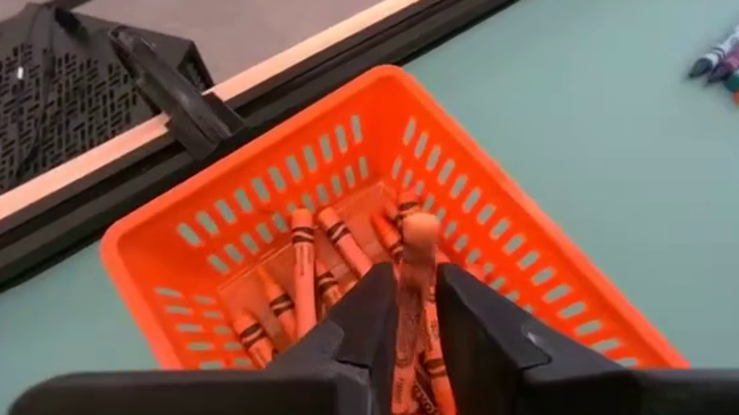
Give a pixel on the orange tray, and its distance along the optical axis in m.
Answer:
(201,252), 0.159 m

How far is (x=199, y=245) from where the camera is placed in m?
0.157

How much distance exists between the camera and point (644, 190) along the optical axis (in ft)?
0.688

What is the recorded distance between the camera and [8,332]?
170mm

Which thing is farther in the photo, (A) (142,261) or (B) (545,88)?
(B) (545,88)

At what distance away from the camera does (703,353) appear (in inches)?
6.96

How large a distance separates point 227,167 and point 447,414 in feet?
0.382

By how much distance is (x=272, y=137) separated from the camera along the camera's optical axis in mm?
148

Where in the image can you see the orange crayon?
[413,306]

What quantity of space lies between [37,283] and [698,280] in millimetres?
287

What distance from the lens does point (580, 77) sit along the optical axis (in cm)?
23.9

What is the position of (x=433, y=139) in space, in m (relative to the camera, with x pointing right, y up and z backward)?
(0.024, 0.025, -0.159)

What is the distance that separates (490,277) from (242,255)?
3.92 inches

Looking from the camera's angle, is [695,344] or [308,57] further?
[308,57]

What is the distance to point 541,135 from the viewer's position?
0.723 feet

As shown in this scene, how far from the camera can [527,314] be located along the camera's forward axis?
76 mm

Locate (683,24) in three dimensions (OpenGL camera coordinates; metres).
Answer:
(0.191, 0.112, -0.257)

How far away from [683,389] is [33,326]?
0.213 metres

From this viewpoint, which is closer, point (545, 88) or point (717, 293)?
point (717, 293)
